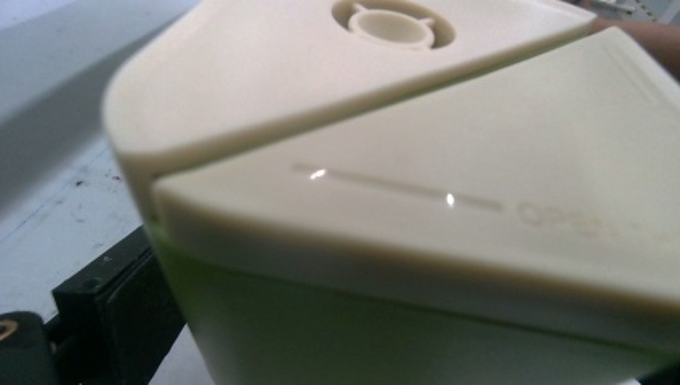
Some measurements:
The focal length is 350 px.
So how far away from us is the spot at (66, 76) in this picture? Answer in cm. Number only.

23.0

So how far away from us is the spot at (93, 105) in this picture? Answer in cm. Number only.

21.5

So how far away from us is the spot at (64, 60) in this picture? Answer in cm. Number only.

24.1

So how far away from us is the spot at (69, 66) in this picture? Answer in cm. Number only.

23.7

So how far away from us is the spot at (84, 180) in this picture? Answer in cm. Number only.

17.6

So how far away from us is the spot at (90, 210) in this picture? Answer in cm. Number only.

16.5

